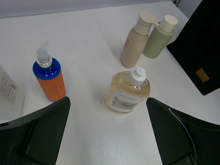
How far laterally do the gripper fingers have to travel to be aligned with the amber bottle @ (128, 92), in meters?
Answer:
Roughly 0.039 meters to the right.
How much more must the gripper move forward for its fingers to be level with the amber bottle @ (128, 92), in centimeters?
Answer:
About 8.9 centimeters, forward only.
